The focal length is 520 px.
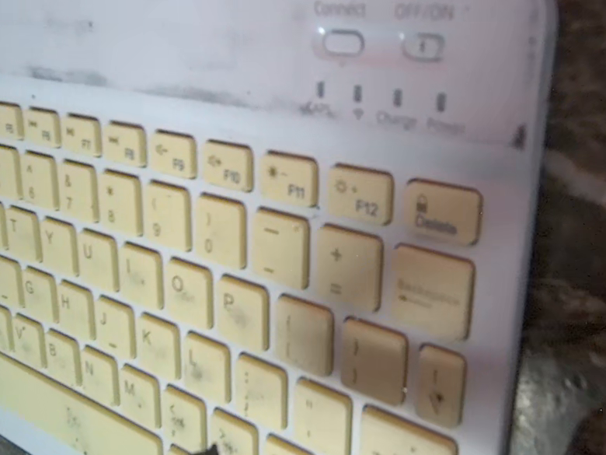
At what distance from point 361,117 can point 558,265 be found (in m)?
0.042

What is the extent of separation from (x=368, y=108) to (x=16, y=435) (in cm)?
16.9

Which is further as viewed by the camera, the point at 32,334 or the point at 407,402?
the point at 32,334

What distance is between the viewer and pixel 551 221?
84mm

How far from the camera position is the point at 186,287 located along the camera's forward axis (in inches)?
5.13

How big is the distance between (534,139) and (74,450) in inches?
6.33

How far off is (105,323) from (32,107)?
2.25 inches

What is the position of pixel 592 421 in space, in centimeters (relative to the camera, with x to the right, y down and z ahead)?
(5.2, 3.2, 8.9)

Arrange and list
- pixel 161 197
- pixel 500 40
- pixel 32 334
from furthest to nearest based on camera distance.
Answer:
pixel 32 334 > pixel 161 197 > pixel 500 40

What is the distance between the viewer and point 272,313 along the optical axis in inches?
4.60

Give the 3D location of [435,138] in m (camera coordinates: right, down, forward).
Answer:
(0.023, -0.014, 0.085)

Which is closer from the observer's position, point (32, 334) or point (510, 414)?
point (510, 414)

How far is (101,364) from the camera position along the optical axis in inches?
6.20

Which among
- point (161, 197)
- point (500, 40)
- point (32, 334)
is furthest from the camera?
point (32, 334)

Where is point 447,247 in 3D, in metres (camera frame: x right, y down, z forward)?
(0.026, 0.003, 0.089)

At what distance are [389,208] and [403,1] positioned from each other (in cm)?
3.4

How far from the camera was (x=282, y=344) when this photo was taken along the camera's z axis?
0.116m

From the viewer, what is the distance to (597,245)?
0.081 metres

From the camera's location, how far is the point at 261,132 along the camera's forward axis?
0.107m

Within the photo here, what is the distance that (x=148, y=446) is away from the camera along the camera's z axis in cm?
15.2

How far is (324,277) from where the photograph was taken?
10.6cm

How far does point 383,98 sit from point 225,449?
88 mm

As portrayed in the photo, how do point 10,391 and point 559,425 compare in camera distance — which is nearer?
point 559,425
